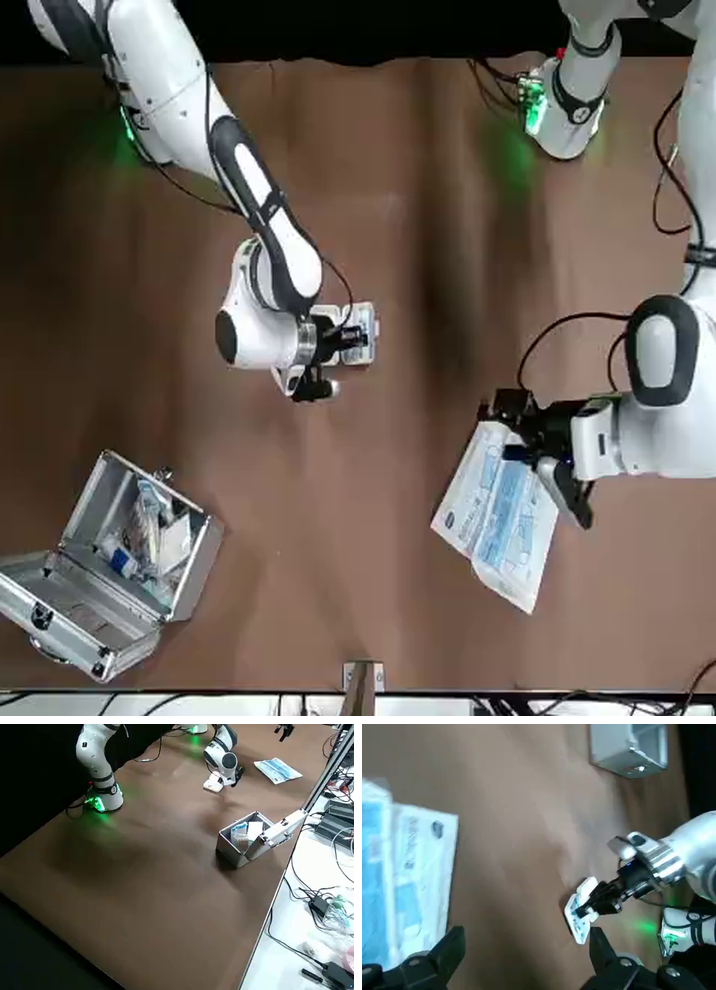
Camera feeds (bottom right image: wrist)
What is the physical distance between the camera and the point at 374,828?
0.262m

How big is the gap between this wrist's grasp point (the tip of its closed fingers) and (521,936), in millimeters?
302

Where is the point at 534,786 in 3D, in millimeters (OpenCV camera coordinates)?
(-11, -161, 468)

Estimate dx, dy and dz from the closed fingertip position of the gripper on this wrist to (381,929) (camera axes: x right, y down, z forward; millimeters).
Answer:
(-189, 36, 110)

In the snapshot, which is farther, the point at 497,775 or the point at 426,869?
the point at 497,775

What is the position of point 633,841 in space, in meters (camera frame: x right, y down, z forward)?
(0.172, -0.035, 0.394)

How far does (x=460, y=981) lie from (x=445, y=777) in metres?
0.337

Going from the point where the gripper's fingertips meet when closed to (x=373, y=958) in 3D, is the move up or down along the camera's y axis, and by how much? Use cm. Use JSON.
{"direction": "down", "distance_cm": 7.0}

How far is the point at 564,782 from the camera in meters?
0.531

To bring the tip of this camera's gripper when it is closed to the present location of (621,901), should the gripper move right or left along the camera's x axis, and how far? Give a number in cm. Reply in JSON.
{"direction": "right", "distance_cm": 16.1}

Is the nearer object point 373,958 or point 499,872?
point 373,958

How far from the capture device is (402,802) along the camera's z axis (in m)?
0.302

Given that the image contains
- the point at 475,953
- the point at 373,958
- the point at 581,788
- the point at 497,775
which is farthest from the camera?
the point at 581,788

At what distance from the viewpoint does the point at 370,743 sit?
0.923 ft

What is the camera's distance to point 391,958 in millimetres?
275

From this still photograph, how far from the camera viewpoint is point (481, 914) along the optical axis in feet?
1.250

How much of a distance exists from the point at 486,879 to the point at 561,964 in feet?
0.958

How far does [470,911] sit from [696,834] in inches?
16.27

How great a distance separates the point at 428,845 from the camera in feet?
1.033

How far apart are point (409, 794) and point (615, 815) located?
0.585 m

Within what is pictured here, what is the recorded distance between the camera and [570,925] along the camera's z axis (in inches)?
20.19

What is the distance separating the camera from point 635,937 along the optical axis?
78.8cm

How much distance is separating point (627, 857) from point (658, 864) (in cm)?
5.0

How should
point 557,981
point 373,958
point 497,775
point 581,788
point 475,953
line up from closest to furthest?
point 373,958 < point 475,953 < point 497,775 < point 557,981 < point 581,788

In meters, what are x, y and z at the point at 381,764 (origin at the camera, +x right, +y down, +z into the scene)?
(-0.214, -0.129, 0.288)

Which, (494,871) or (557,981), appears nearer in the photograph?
(494,871)

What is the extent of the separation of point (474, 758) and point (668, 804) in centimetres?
98.8
